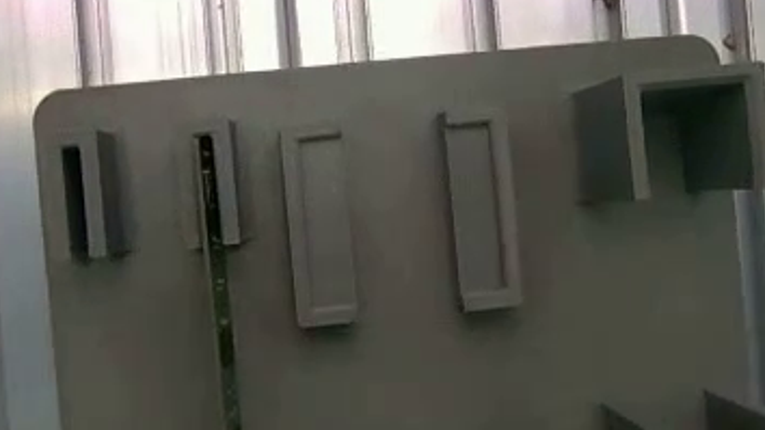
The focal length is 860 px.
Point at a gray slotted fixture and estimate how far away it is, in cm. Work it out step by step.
Position in the image: (448, 320)
Edge pixels: (64, 406), (744, 344)
Apparent size = sqrt((744 - 64)^2 + (406 - 344)^2) = 683 px
Real size ≈ 20.4 cm
Depth = focal length * real size / apparent size = 860 * 20.4 / 683 = 25.7 cm
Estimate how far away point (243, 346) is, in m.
0.253
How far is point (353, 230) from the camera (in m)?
0.252
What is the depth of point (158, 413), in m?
0.252
